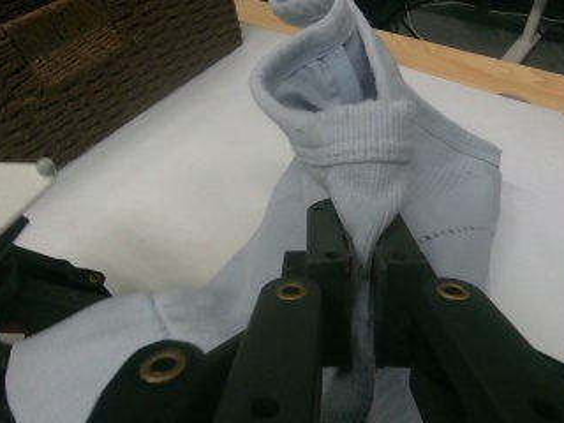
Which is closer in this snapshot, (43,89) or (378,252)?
(378,252)

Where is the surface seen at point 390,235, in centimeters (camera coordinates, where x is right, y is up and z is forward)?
(2.6, -0.6, 8.9)

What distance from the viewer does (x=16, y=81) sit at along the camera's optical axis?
31.3cm

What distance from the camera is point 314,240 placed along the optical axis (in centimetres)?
8.8

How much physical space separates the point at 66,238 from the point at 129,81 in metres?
0.163

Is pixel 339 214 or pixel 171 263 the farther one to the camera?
pixel 171 263

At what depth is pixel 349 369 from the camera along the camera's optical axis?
8.5cm

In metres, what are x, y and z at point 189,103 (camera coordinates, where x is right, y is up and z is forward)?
(-0.096, 0.114, 0.411)

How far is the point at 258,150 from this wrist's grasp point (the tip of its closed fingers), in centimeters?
25.0

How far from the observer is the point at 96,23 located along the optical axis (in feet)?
1.106

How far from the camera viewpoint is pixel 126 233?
1.024 feet

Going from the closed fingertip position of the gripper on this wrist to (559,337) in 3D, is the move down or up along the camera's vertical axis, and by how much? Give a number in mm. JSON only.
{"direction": "down", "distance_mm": 68}

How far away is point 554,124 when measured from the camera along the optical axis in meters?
0.322

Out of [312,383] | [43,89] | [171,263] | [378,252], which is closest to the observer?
[312,383]

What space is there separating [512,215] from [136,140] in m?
0.339

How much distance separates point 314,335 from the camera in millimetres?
60

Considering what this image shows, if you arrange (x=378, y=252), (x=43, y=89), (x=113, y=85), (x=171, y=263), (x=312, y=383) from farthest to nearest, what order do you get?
(x=113, y=85) > (x=43, y=89) > (x=171, y=263) > (x=378, y=252) > (x=312, y=383)

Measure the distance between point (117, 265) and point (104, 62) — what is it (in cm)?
19.0

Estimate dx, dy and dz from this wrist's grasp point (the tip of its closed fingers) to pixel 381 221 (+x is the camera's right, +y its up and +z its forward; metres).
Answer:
(0.007, 0.004, -0.019)

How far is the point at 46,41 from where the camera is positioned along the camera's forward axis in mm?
316

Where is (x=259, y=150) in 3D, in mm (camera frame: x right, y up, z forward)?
(-19, 55, 350)

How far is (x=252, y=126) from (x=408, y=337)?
32.0 centimetres

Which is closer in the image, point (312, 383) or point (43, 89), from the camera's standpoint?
point (312, 383)

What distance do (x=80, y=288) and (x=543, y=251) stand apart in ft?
0.933

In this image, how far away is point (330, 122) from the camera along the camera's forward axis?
0.314ft

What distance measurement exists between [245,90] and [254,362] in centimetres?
38.9

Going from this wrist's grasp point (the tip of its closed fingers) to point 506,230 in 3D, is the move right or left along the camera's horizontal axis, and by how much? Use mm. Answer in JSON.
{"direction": "right", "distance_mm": 144}
